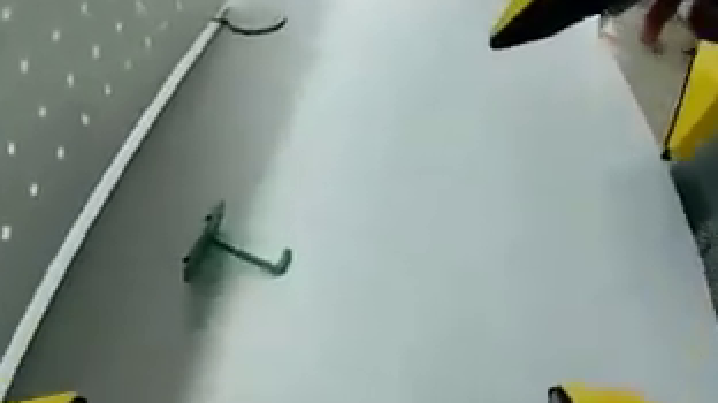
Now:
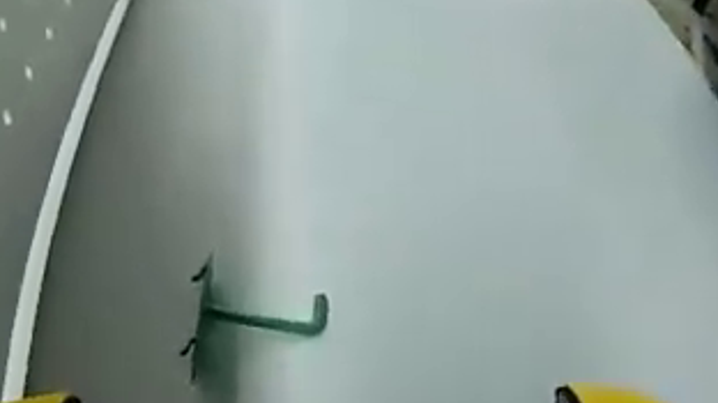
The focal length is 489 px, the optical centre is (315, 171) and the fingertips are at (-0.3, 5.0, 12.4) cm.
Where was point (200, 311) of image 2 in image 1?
[205, 238]
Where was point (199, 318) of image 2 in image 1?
[202, 242]
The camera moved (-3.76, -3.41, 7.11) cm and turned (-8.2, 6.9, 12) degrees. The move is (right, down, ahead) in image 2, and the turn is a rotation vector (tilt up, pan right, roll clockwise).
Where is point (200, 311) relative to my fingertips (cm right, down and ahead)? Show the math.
In image 1: (205, 238)
Lens distortion: small
Without the rotation = (205, 238) rotated by (8.2, -6.9, -12) degrees = (153, 197)
Shift in y = 197 − 311 = -114 px
Pixels from centre = 197 − 171 = 26 px
Depth = (focal length × move down − pixels from centre × move ahead) / shift = (489 × (-3.41) − 26 × 7.11) / (-114) = (-1667.49 − 184.86) / (-114) = -1852.35 / (-114) = 16.2 cm
Right of the camera ≈ -4.0 cm
Down from the camera ≈ 4.9 cm
From the fingertips = (right, down, depth) − fingertips = (-4.0, 4.9, 16.2) − (-0.3, 5.0, 12.4) = (-3.7, -0.1, 3.8) cm
Would the fingertips close on that exact spot? no
